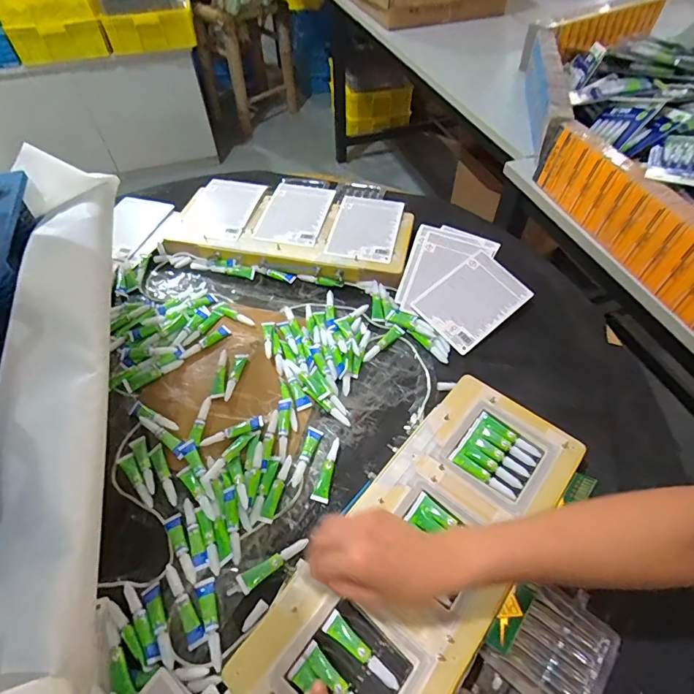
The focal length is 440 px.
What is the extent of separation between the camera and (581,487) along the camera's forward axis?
0.49 m

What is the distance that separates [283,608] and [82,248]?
47.3cm

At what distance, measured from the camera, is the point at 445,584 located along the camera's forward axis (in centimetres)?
36.8

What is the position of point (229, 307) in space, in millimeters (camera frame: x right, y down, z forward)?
(-189, -63, 707)

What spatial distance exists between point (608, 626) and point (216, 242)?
0.74 meters

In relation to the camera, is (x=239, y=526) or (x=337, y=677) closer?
(x=337, y=677)

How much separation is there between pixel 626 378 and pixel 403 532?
1.434 ft

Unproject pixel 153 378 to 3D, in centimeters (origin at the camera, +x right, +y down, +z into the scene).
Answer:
(-27.3, 4.5, 61.9)

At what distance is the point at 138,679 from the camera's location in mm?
411

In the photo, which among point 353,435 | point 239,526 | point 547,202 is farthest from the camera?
point 547,202

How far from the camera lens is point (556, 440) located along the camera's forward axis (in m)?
0.53

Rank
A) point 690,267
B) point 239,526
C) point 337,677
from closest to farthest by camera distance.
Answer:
point 337,677 → point 239,526 → point 690,267

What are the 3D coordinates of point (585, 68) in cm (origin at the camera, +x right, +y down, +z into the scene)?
(52.8, -61.7, 97.3)

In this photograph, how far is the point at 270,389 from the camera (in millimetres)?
608

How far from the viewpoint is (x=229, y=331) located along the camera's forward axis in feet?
2.22

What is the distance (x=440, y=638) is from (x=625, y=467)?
31.3 centimetres

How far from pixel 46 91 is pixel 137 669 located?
2456 mm

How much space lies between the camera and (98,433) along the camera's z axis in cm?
42.9

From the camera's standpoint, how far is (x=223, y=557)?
478 millimetres

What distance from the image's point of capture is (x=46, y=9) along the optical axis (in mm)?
1745

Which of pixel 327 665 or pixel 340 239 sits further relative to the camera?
pixel 340 239

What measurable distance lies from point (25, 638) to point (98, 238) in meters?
0.45

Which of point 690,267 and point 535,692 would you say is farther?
point 690,267
